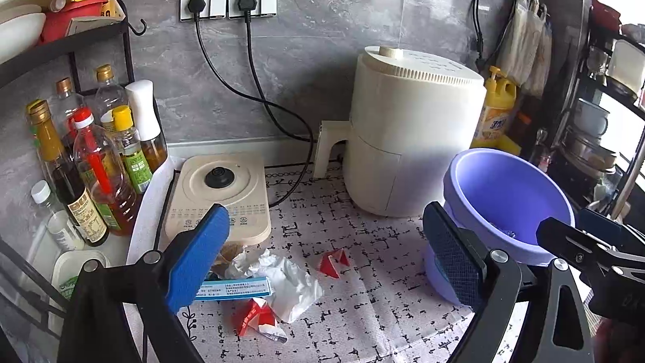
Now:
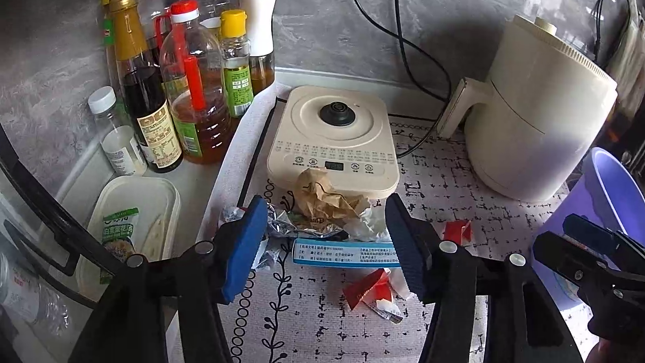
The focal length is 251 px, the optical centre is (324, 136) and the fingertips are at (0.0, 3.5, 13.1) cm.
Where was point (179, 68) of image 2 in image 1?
[88, 164]
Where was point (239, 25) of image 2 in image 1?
[126, 119]
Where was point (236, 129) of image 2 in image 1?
[141, 204]
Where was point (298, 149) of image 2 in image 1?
[188, 214]
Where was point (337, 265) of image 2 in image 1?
[210, 298]
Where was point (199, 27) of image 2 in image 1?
[96, 128]
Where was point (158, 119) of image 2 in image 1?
[82, 203]
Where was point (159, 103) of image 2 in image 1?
[80, 191]
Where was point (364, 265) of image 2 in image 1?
[232, 297]
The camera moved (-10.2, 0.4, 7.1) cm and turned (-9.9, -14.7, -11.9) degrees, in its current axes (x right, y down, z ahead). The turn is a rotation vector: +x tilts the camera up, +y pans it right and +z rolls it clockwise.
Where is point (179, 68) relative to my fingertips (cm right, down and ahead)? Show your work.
In image 1: (88, 164)
Lens distortion: too large to triangulate
Depth ≈ 23.5 cm
Right of the camera ≈ -15.9 cm
Down from the camera ≈ -7.4 cm
Offset = (right, down, depth) - fingertips = (-15.9, -7.4, 23.5) - (0.0, 3.5, 13.1) = (-15.9, -10.9, 10.4) cm
Between the fingers? no
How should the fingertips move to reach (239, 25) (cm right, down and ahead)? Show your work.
In image 1: (126, 119)
Lens distortion: significant, but it mostly cancels in the depth
Corrected for the turn = (126, 119) rotated by (9.9, 14.7, 11.9) degrees = (220, 50)
Disparity in y = 50 - 25 = 25 px
Pixels from centre = 50 - 136 = -86 px
Depth = (focal length · move down - pixels from centre · move ahead) / disparity = (251 · 0.4 - (-86) · 7.1) / 25 = (100.4 - (-610.6)) / 25 = 711 / 25 = 28.4 cm
Right of the camera ≈ -10.8 cm
Down from the camera ≈ -14.1 cm
Offset = (right, down, depth) - fingertips = (-10.8, -14.1, 28.4) - (0.0, 3.5, 13.1) = (-10.8, -17.6, 15.3) cm
Between the fingers? no
